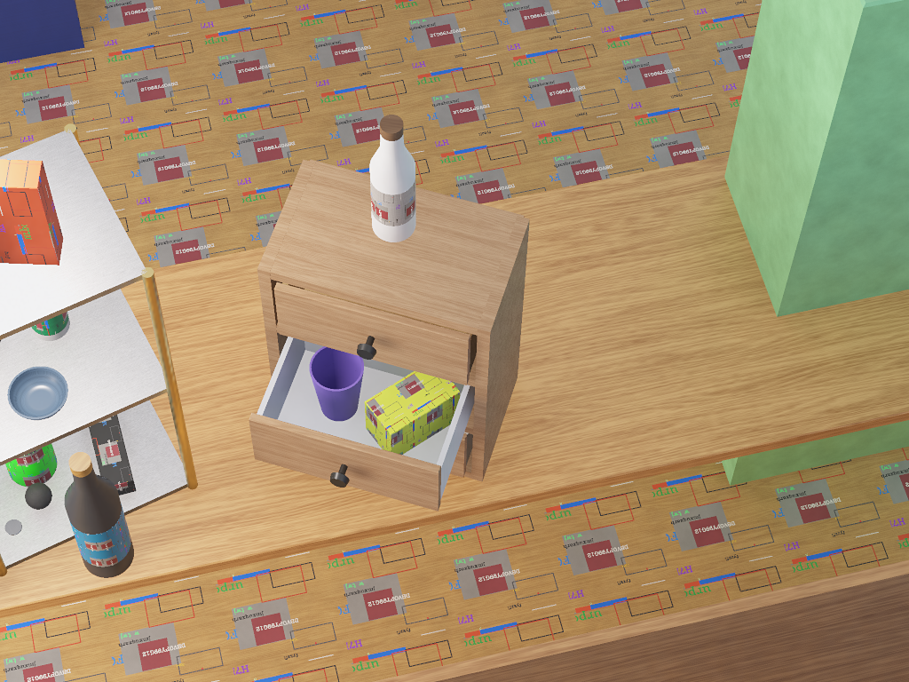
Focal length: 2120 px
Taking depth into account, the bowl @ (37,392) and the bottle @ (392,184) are 2ft apart.
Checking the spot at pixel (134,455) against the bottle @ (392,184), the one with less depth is the bottle @ (392,184).
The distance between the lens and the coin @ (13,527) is 10ft.
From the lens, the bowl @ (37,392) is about 10ft away.
